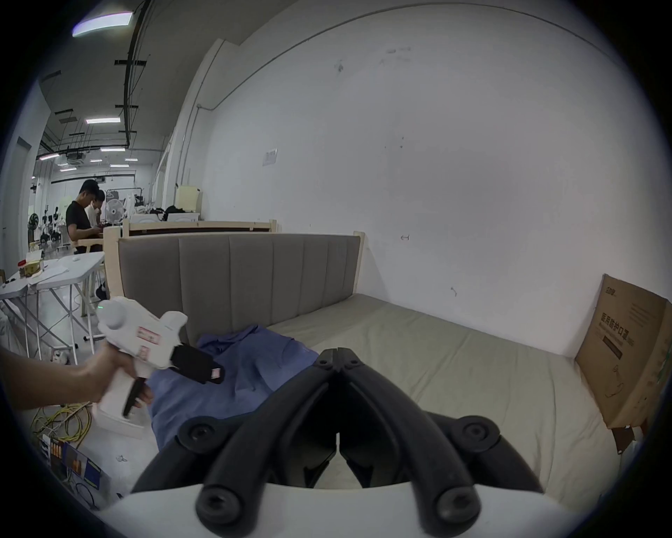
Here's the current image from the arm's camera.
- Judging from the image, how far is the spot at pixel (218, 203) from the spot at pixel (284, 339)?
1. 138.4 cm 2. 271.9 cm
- 2.
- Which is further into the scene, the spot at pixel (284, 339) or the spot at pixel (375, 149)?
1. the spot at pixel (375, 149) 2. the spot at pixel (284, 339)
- 1.
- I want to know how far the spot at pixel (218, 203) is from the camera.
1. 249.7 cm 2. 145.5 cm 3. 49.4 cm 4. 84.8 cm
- 1.
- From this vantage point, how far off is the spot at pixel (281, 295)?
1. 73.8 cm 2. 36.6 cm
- 1.
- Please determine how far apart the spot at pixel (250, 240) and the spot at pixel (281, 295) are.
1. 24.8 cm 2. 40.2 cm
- 1.
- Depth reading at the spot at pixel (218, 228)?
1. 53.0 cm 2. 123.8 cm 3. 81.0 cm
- 2.
